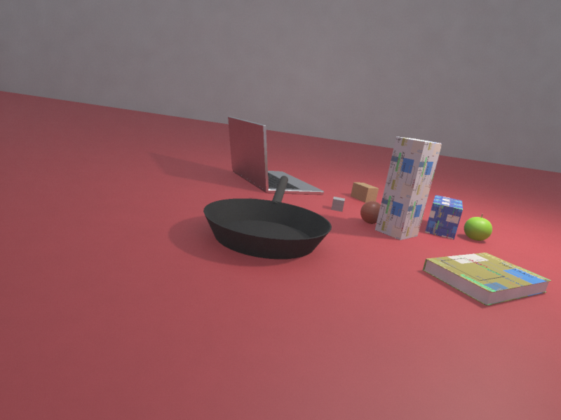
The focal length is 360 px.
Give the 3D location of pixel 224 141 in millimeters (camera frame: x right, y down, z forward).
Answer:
(-361, -442, 2273)

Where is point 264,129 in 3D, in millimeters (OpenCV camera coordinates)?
(-43, -222, 975)

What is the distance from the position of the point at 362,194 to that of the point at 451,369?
77.9 cm

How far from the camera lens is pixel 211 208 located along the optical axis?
0.69 metres

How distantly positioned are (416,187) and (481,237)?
0.24 m

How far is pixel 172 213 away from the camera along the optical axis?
743 mm

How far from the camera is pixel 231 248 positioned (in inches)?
23.59

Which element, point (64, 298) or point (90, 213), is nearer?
point (64, 298)

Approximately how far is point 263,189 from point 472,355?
73.9 centimetres

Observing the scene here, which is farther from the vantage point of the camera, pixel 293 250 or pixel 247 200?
pixel 247 200

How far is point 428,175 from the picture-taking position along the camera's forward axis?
30.90 inches

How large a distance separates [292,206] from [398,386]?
472 millimetres

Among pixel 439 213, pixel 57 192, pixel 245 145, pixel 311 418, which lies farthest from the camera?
pixel 245 145

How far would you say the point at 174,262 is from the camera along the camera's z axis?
1.721 feet

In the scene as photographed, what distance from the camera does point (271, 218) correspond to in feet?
2.53

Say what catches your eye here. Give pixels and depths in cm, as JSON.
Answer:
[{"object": "ball", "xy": [370, 212], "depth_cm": 85.6}, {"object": "pan", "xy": [266, 225], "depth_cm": 74.5}, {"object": "box", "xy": [364, 192], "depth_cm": 111.6}, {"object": "laptop", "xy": [255, 159], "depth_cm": 106.6}]

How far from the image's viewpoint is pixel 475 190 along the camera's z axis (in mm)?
1764

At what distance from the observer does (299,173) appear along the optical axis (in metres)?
1.46
